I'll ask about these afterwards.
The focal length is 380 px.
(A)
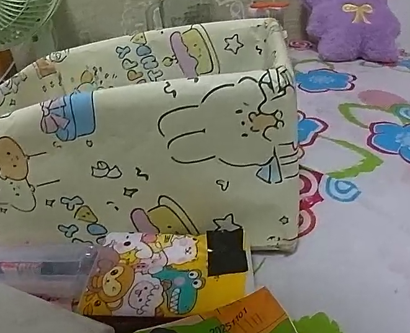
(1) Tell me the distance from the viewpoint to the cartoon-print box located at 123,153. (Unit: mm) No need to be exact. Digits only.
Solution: 169
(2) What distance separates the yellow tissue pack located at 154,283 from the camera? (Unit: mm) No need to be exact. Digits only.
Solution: 157
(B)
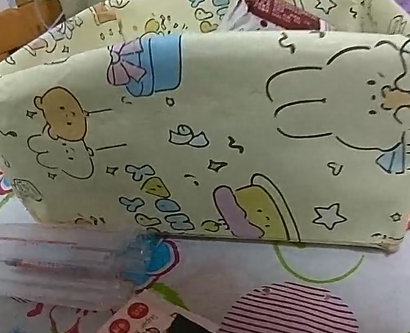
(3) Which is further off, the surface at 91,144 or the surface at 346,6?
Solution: surface at 346,6
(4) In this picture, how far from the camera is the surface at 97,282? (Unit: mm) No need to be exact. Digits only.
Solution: 159
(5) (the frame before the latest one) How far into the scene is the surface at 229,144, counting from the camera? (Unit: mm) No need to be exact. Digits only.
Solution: 163
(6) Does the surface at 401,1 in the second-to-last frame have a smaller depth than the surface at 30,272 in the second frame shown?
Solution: Nope
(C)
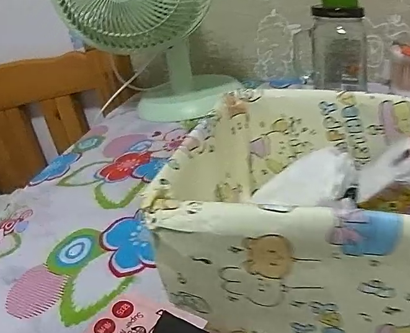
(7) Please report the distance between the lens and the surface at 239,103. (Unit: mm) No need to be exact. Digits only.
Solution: 284
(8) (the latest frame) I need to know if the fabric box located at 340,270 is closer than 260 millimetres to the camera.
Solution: Yep
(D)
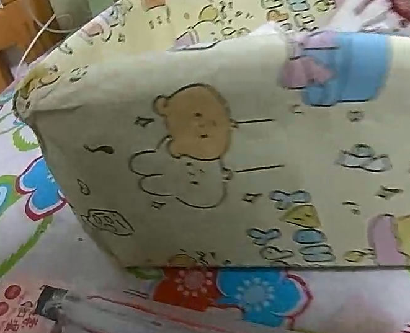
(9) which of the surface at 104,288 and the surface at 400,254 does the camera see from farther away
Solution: surface at 104,288
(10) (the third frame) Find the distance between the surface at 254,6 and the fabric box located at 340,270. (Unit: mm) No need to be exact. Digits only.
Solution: 561
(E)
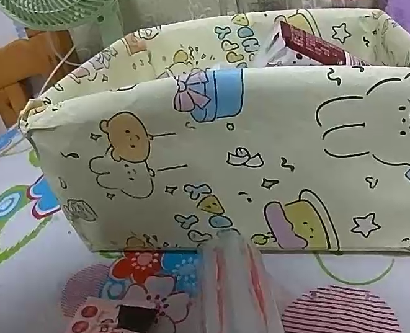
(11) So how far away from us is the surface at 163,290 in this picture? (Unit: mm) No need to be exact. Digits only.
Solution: 188
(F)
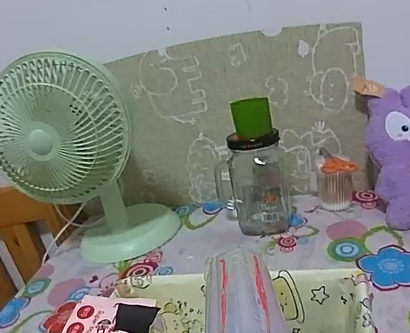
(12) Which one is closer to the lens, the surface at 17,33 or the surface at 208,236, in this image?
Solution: surface at 208,236
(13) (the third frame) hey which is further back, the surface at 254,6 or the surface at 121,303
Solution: surface at 254,6
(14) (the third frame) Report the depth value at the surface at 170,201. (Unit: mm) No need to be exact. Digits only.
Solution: 165
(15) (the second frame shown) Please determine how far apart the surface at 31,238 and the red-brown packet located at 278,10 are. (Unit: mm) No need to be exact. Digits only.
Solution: 158
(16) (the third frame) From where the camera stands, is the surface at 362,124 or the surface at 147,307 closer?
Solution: surface at 147,307
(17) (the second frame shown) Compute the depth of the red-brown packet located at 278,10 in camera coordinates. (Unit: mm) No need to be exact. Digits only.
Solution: 162
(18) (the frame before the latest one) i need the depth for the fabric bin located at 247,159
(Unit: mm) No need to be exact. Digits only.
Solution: 161
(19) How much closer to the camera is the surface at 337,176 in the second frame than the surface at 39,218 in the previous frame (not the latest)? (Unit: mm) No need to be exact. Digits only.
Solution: 144
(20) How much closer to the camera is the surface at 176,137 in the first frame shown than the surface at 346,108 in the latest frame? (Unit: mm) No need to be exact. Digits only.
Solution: 426
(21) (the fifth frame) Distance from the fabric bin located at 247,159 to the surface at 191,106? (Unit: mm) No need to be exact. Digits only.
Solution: 32
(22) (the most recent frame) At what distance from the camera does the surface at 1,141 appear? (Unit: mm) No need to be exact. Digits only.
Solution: 476
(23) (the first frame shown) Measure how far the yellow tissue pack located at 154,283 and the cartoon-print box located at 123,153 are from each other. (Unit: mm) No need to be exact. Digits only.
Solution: 59
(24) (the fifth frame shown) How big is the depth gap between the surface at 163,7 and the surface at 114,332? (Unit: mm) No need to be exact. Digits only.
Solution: 493
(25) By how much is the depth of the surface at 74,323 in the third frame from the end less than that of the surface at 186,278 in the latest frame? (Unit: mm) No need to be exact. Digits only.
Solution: 159
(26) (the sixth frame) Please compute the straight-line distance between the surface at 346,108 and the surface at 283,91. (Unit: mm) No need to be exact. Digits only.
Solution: 105
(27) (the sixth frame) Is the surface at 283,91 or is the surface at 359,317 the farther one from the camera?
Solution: surface at 283,91
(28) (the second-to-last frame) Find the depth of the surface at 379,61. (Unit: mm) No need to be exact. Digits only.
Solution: 230
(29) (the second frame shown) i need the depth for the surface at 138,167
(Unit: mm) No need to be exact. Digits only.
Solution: 156
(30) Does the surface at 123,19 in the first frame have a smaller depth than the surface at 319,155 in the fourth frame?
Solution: Nope
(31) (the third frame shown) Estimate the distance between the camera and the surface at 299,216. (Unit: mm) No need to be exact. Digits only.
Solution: 143
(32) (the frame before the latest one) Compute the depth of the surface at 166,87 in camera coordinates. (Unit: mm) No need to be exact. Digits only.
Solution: 150
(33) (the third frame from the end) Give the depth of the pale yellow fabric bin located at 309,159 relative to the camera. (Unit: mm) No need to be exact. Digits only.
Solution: 111
